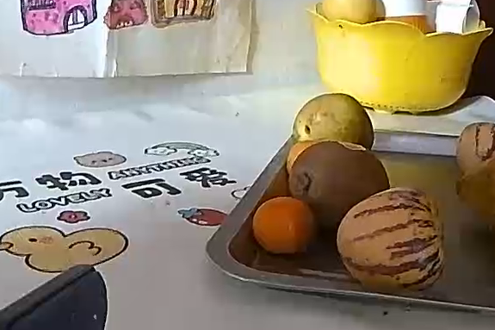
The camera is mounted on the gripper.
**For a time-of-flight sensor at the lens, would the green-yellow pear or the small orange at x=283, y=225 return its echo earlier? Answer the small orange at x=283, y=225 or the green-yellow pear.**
the small orange

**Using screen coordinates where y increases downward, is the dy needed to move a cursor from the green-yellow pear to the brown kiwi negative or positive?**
positive

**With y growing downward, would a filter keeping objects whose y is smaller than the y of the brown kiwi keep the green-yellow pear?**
yes

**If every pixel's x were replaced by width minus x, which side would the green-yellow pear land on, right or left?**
left

